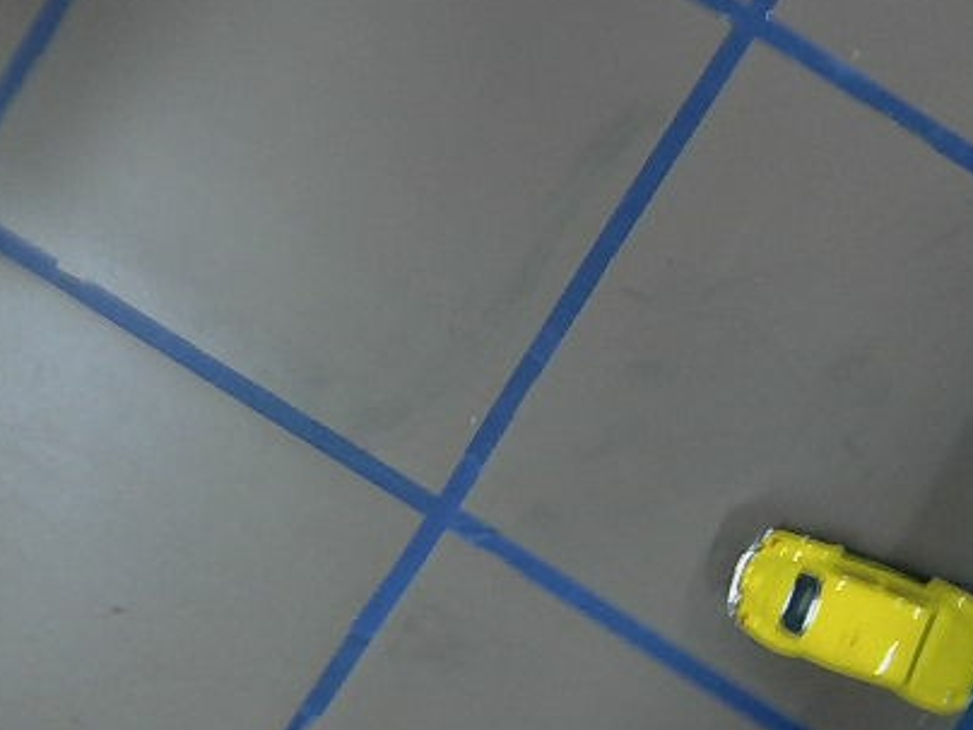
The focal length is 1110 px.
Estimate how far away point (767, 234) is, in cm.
46.1
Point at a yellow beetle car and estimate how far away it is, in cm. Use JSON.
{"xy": [829, 608], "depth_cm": 43.9}
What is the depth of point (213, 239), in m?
0.465
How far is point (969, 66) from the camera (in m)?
0.454
